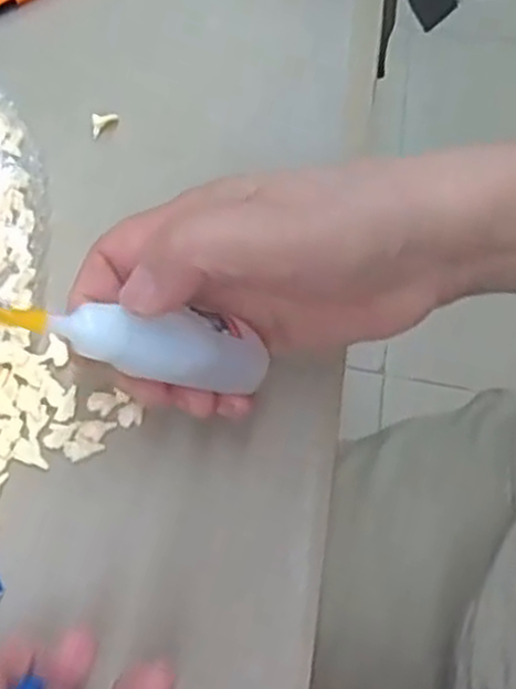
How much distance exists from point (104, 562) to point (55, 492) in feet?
0.09

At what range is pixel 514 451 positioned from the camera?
43.5cm

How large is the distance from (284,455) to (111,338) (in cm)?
9.1

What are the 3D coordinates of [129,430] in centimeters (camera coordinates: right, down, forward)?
(-4.6, 3.0, 30.1)

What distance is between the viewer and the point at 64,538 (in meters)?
0.29

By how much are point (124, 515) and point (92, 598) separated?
28 mm

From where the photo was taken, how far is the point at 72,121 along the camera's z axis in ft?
1.13

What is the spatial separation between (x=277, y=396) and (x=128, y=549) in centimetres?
7.4

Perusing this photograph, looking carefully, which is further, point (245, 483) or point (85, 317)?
point (245, 483)

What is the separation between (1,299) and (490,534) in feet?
0.82

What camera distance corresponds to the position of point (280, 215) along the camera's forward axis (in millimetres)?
237

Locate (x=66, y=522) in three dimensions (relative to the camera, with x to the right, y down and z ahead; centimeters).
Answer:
(-6.5, 6.0, 28.9)

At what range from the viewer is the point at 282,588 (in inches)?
11.83

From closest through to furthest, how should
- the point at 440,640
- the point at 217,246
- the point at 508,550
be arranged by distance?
1. the point at 217,246
2. the point at 508,550
3. the point at 440,640

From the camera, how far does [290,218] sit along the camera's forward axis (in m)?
0.24

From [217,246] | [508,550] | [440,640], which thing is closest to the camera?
[217,246]

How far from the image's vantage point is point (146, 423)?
0.30 meters

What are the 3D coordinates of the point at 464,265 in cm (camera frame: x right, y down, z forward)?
(6.7, -2.6, 27.8)

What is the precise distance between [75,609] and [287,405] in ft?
0.33

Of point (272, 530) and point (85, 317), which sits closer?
point (85, 317)

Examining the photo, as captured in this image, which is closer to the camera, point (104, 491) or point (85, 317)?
point (85, 317)

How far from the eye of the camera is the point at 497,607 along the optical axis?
323mm

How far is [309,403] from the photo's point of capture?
31.1 cm
